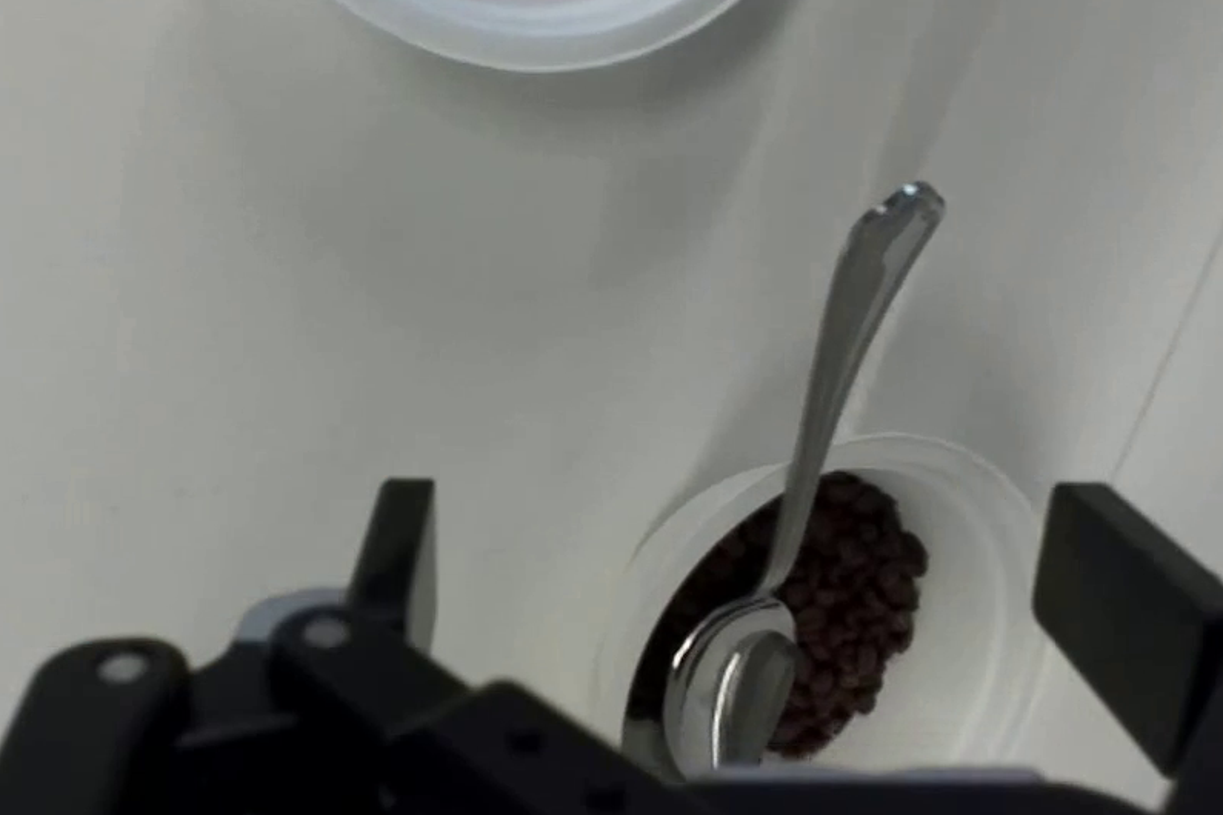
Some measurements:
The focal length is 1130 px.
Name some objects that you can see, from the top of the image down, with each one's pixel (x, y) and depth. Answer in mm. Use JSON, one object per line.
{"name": "metal spoon", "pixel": [729, 681], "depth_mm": 324}
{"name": "white plastic bowl", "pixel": [962, 692], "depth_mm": 392}

